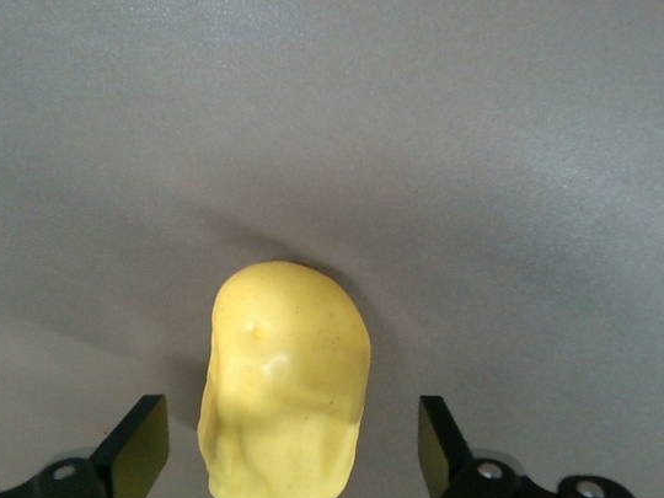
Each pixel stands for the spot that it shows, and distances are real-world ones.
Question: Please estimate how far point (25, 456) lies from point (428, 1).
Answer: about 23.1 centimeters

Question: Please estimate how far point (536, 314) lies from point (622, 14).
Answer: about 10.0 centimeters

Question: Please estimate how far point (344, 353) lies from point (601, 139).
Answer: about 10.8 centimeters

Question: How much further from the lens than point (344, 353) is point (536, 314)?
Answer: about 3.8 centimeters

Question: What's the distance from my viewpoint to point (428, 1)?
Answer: about 14.4 centimeters

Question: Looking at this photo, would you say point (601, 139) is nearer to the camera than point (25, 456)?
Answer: yes

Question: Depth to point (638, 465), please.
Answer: about 19.5 centimeters

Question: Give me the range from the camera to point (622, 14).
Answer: about 14.4 centimeters

